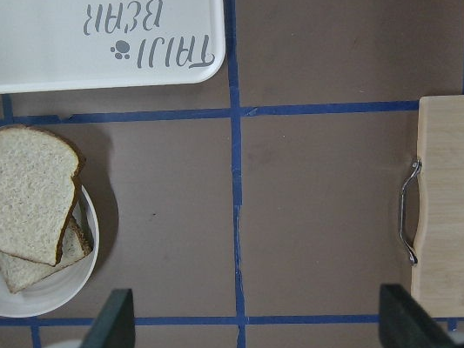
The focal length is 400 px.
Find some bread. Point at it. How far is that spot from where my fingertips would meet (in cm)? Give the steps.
Where the fingertips would meet: pixel (254, 298), depth ~ 16.0 cm
Bread: pixel (20, 192), depth ~ 40.2 cm
Forward = object depth - fingertip depth = 40.2 - 16.0 = 24.2 cm
Right of the fingertips ~ -21.8 cm
Down from the fingertips ~ -1.4 cm
Distance = sqrt(forward**2 + right**2 + down**2) = sqrt(24.2**2 + (-21.8)**2 + (-1.4)**2) = 32.6 cm
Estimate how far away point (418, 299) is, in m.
0.436
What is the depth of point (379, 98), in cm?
41.6
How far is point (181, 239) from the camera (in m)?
0.451
